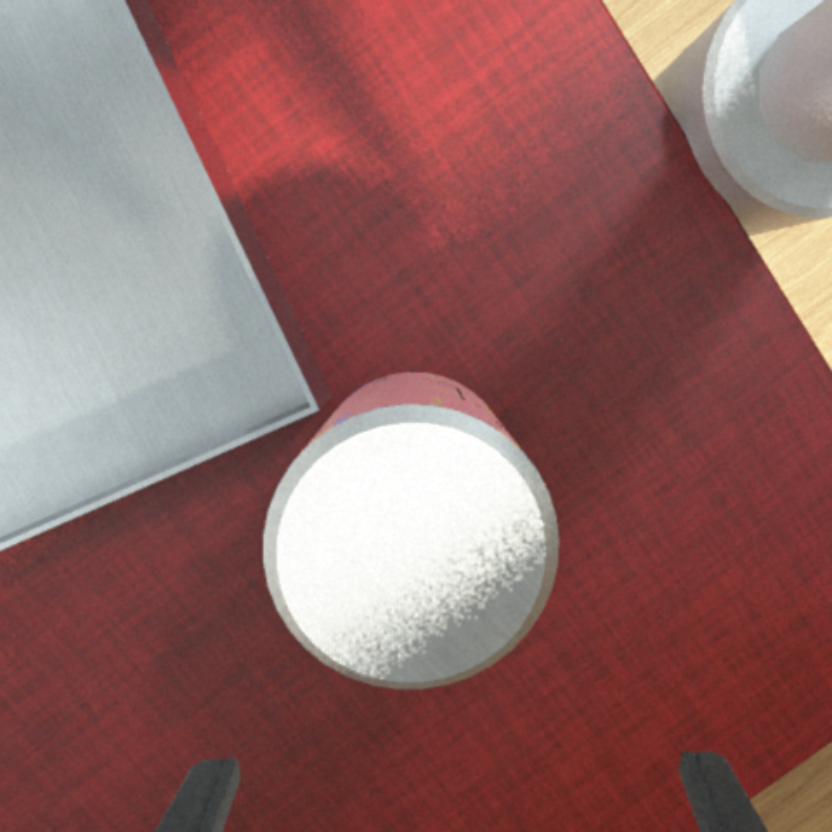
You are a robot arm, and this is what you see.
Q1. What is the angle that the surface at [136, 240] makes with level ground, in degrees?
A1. 0 deg

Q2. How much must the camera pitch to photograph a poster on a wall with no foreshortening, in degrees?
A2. 82 deg

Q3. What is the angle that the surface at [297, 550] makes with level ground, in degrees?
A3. 0 deg

